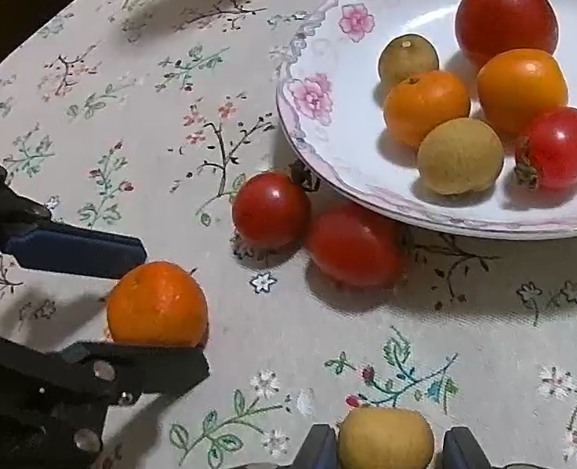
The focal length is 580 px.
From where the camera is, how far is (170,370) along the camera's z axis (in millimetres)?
185

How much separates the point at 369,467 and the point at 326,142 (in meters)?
0.122

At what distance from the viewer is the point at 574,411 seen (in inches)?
5.97

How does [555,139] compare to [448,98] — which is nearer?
[555,139]

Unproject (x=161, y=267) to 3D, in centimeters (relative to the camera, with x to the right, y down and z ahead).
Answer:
(-4.4, 1.1, 20.0)

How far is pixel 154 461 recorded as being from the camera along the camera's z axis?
0.190 metres

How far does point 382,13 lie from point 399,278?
0.448 feet

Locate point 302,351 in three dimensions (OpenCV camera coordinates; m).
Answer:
(0.004, 0.040, 0.196)

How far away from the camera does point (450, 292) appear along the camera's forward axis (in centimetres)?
18.9

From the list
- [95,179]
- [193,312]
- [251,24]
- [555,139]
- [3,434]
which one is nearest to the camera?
[3,434]

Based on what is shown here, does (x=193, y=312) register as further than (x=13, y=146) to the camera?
No

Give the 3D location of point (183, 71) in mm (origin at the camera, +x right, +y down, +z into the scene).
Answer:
(-60, -91, 317)

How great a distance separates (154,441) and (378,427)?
9.6 cm

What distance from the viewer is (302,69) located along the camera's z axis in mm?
238

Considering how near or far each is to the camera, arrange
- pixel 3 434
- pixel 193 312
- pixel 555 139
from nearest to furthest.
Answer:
pixel 3 434 < pixel 555 139 < pixel 193 312

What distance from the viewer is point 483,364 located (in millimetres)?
171

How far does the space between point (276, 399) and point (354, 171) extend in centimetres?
8.4

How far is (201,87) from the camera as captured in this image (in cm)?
30.1

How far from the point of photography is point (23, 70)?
0.385 m

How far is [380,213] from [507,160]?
0.185ft

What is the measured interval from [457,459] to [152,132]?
0.232 metres

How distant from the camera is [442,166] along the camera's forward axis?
7.44 inches
